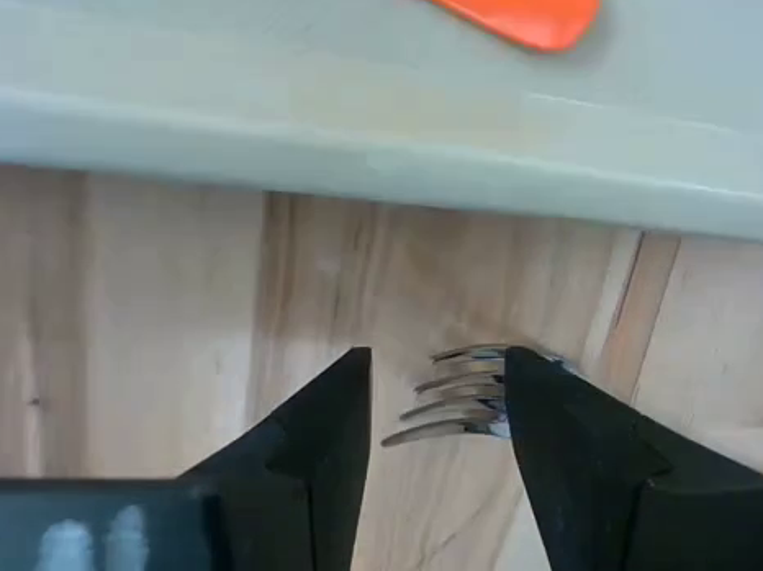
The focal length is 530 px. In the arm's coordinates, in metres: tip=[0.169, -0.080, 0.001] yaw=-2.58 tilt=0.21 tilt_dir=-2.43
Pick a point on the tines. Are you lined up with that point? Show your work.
Tines: at (455, 401)
Spot straight below the gripper: (426, 342)
Error right in the picture ≈ 0.008 m
Error up in the picture ≈ -0.018 m
Picture right, in the arm's axes = (cos(yaw), sin(yaw)) = (cos(-2.58), sin(-2.58)) = (-0.846, -0.533)
Picture up, in the arm's axes = (-sin(yaw), cos(yaw)) = (0.533, -0.846)
Move = error right × picture right + error up × picture up = 0.008 × (-0.846, -0.533) + (-0.018) × (0.533, -0.846) = (-0.016, 0.011) m
Target = tip + move = (0.169, -0.080) + (-0.016, 0.011) = (0.153, -0.069) m
Length of the move = √((-0.016)² + 0.011²) = 0.019 m
Lined up (within 0.02 m)? 0.019 < 0.02, so yes
